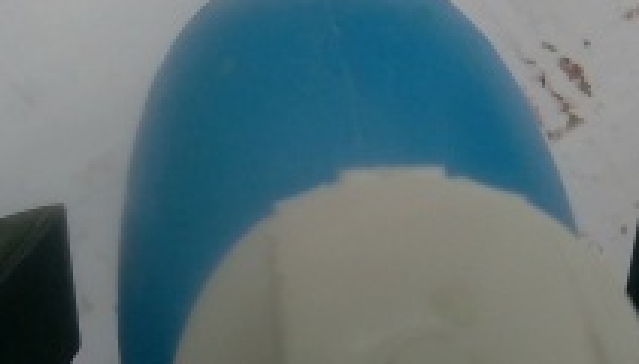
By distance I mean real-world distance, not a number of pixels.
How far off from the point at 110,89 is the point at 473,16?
0.133 meters

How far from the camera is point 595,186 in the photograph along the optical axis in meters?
0.239

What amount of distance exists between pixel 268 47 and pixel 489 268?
3.7 centimetres

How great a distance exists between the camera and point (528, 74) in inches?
9.48

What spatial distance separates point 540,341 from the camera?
3.8cm

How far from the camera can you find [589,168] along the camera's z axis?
23.9 centimetres

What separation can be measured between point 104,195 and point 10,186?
3.3 cm

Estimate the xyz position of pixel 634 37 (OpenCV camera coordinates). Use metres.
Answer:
(0.113, -0.052, 0.245)

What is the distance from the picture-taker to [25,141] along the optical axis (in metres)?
0.227

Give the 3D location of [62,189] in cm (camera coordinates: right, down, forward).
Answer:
(-9.1, 0.3, 22.6)

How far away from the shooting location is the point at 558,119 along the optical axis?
24.0cm

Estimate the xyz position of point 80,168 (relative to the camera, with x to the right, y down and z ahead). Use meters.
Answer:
(-0.085, -0.005, 0.227)

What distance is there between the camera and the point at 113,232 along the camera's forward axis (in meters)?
0.226

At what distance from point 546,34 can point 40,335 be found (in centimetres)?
20.9

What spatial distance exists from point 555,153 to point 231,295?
0.709 ft

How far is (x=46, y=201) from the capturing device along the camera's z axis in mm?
226

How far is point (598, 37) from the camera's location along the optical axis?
0.800ft
